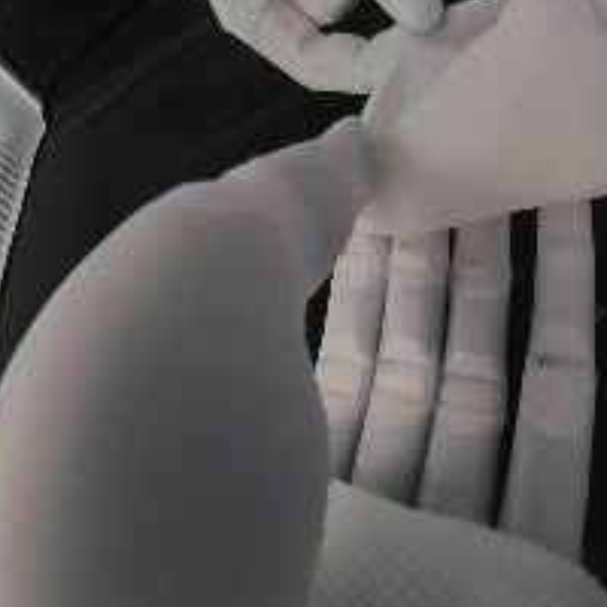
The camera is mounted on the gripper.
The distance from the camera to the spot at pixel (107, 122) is 1136mm.
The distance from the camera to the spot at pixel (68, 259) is 1005mm.
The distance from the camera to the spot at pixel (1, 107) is 1202mm.
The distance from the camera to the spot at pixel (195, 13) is 1080mm.
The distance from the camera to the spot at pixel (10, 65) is 1222mm.
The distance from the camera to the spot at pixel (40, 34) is 1158mm.
